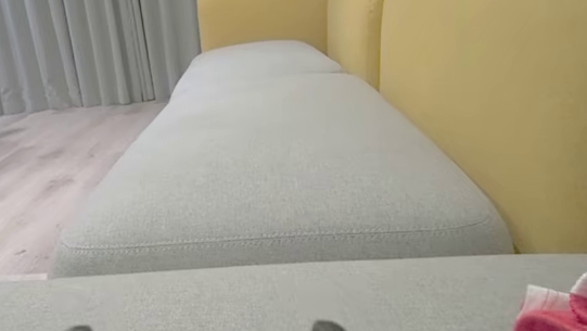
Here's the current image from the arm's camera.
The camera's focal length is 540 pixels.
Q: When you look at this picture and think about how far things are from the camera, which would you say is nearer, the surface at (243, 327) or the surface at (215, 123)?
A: The surface at (243, 327), I think.
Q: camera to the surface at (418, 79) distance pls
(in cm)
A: Roughly 119.7 cm.
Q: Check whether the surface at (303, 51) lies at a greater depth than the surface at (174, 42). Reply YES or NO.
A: NO
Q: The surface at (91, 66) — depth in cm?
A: I'd estimate 364.8 cm.
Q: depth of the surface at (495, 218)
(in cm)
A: About 65.0 cm.
